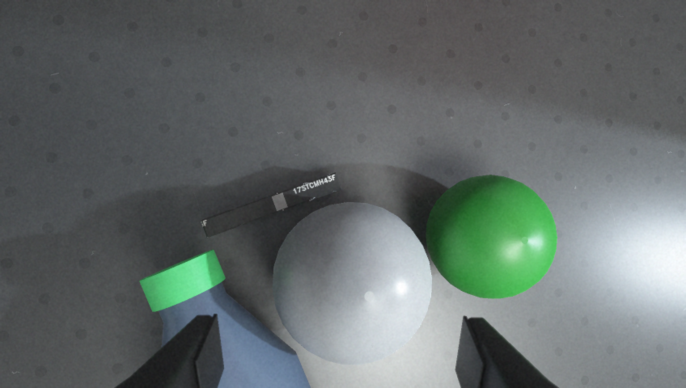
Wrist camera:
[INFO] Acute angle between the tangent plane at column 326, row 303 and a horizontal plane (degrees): 23°
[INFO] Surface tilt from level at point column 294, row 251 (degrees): 62°
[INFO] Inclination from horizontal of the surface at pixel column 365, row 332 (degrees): 23°
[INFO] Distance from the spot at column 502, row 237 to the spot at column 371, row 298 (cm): 6 cm
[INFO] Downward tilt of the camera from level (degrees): 80°
